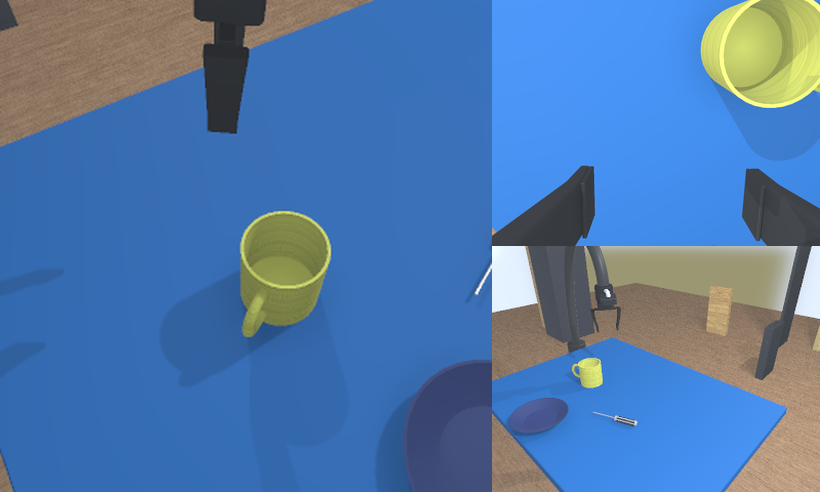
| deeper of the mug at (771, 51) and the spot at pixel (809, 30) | mug at (771, 51) |
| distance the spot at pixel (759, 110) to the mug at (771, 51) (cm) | 6.3 |
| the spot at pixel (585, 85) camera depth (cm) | 31.2 |
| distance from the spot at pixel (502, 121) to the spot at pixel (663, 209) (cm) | 20.7 |
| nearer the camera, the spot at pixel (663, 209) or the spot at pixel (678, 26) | spot at pixel (678, 26) |
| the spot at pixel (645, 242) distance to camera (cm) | 36.7 |
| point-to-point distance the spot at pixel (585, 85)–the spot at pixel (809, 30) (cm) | 21.3 |
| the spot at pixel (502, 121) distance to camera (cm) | 32.2 |
